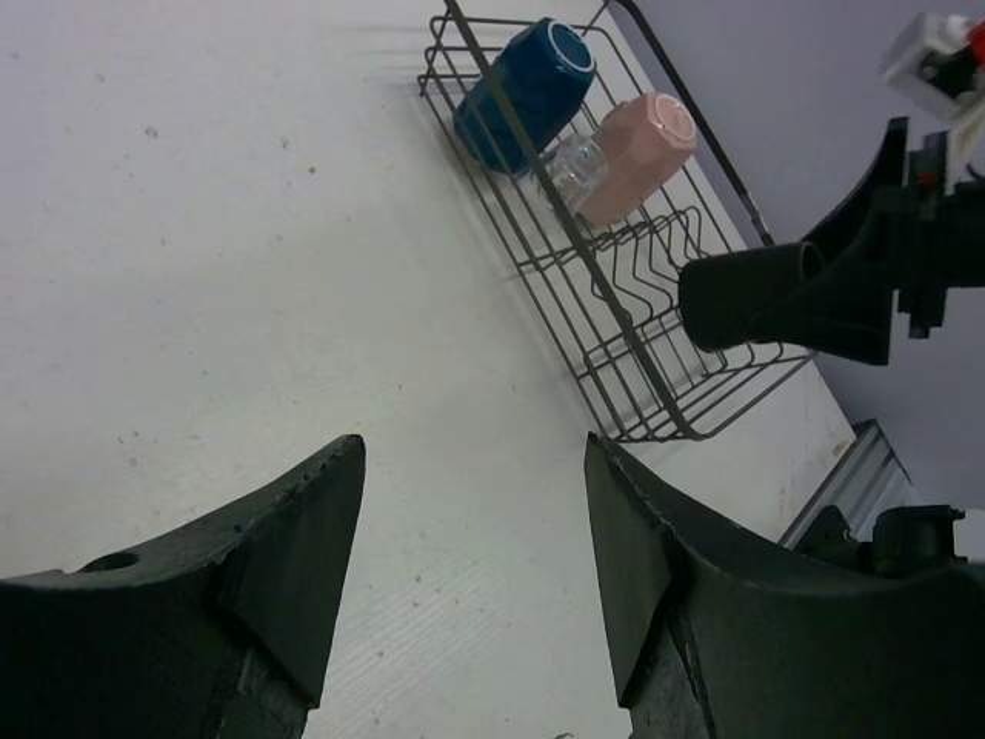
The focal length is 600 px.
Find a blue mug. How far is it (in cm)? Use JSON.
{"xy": [545, 68], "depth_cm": 45.3}
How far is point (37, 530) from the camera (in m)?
0.30
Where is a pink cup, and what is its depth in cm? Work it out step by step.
Location: (648, 137)
Endpoints: (599, 126), (659, 187)
Size in the image = √((659 − 599)² + (187 − 126)²) = 86 px
Physical size ≈ 7.8 cm
Distance = focal length × physical size ÷ size in the image = 600 × 7.8 ÷ 86 = 54.4 cm
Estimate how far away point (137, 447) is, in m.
0.34
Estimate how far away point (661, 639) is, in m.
0.08
